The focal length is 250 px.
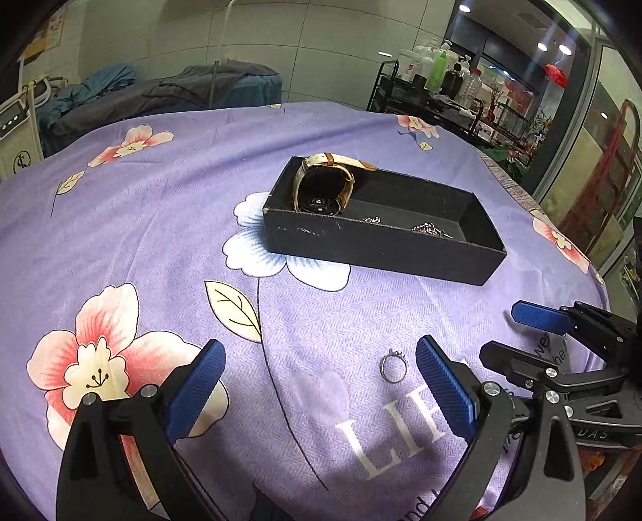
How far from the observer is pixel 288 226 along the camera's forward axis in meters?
0.17

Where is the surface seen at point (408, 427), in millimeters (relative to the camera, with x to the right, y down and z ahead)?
(51, 91, 115)

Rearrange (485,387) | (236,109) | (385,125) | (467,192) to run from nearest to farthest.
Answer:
1. (485,387)
2. (467,192)
3. (236,109)
4. (385,125)

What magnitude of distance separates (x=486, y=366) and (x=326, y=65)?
1.47 metres

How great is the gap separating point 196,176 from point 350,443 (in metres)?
0.27

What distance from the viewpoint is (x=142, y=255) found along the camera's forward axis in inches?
6.71

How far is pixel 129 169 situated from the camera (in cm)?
22.4

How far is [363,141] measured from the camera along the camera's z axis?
356 mm

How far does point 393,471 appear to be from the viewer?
0.314 feet

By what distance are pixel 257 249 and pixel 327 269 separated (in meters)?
0.06

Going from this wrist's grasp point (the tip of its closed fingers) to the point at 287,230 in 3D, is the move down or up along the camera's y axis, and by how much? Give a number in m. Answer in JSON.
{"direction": "up", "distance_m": 0.063}

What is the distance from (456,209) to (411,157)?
164 mm

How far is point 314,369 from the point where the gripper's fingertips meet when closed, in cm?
2.4

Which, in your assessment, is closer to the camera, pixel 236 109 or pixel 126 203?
pixel 126 203

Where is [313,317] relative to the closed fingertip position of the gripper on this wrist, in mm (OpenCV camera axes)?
(-4, -4, 28)

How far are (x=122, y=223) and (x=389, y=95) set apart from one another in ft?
2.75

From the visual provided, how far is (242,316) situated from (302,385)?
2.33 inches

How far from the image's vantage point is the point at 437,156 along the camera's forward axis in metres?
0.38

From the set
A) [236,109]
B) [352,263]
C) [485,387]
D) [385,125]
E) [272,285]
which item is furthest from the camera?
[385,125]

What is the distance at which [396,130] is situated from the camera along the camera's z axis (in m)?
0.42

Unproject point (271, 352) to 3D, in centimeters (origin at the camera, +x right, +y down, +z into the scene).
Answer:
(-2.9, 4.9, 13.8)

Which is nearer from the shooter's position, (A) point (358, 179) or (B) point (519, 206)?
(A) point (358, 179)

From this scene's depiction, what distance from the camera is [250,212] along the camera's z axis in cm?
22.0

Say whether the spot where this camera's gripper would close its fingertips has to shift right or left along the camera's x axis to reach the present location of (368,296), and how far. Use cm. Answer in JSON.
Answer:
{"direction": "right", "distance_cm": 3.5}

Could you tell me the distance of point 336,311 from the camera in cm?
16.3

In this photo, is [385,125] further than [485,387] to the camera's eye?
Yes

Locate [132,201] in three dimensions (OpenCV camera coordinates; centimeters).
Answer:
(-19.1, -6.9, 18.8)
